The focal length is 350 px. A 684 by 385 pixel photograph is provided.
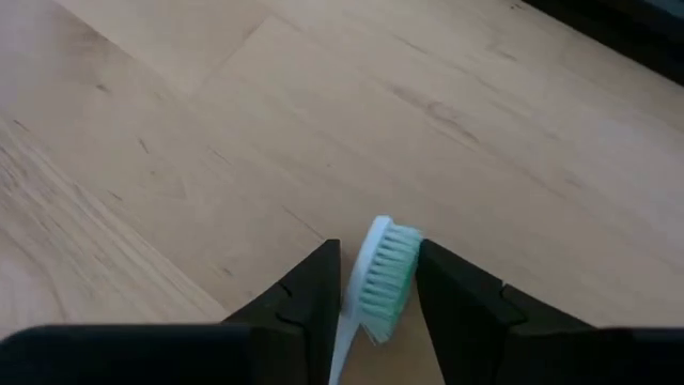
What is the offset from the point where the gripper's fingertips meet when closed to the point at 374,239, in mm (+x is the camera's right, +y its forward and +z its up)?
(-2, -17, 7)

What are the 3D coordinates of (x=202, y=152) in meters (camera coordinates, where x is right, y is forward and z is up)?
(-0.044, 0.108, 0.013)

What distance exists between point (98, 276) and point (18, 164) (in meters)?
0.04

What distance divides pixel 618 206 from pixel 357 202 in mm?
81

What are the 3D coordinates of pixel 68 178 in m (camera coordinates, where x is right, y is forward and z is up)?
(-0.084, 0.105, 0.005)

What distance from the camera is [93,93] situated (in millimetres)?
111

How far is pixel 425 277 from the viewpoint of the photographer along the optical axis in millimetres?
94

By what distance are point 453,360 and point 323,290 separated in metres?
0.04

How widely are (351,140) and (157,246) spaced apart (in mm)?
66

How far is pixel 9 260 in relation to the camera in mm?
100

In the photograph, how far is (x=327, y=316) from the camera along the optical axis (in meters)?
0.08

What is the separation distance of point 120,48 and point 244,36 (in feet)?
0.14

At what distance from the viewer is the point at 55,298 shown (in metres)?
0.10

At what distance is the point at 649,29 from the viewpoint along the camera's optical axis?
0.386ft

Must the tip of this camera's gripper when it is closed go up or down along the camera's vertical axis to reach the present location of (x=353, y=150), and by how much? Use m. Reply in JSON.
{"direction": "up", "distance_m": 0.032}

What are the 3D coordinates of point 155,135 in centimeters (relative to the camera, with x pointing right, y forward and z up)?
(-5.9, 10.9, 1.9)

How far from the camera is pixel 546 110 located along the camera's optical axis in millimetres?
113

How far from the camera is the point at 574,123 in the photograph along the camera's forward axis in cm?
11.2

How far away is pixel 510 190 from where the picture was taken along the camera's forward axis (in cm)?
10.7

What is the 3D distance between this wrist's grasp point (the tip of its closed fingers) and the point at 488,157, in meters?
0.05

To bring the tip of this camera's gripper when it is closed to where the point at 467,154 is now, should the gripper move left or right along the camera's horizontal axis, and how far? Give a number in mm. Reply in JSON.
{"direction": "right", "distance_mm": 29}

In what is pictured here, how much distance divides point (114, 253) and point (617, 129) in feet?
0.53
